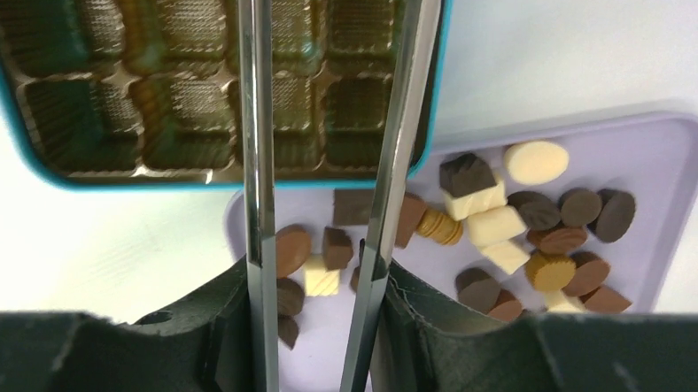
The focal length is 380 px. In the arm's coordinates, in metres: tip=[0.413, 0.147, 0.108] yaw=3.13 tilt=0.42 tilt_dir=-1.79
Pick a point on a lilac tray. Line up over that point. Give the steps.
Lilac tray: pixel (633, 152)
Where the gripper would land: (304, 158)
Offset right in the picture ~ 0.211 m
Offset up in the picture ~ 0.000 m
Picture right, in the arm's axes = (cos(yaw), sin(yaw)) = (cos(3.13), sin(3.13)) = (-1.000, 0.012)
Picture up, in the arm's axes = (-sin(yaw), cos(yaw)) = (-0.012, -1.000)
Move = offset right * picture right + offset up * picture up = 0.211 * (-1.000, 0.012) + 0.000 * (-0.012, -1.000) = (-0.211, 0.003) m
New position = tip + move = (0.413, 0.147) + (-0.211, 0.003) = (0.202, 0.150) m
Length of the move = sqrt((-0.211)**2 + 0.003**2) = 0.211 m
Already lined up (within 0.02 m)? 0.211 >= 0.02, so no
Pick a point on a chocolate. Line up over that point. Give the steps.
Chocolate: pixel (467, 178)
Where the gripper would land: (304, 158)
Offset right in the picture ~ 0.092 m
Offset up in the picture ~ -0.005 m
Picture right, in the arm's axes = (cos(yaw), sin(yaw)) = (cos(3.13), sin(3.13)) = (-1.000, 0.012)
Picture up, in the arm's axes = (-sin(yaw), cos(yaw)) = (-0.012, -1.000)
Move = offset right * picture right + offset up * picture up = 0.092 * (-1.000, 0.012) + (-0.005) * (-0.012, -1.000) = (-0.092, 0.006) m
New position = tip + move = (0.413, 0.147) + (-0.092, 0.006) = (0.321, 0.153) m
Length of the move = sqrt((-0.092)**2 + 0.006**2) = 0.092 m
Already lined up (within 0.02 m)? 0.092 >= 0.02, so no
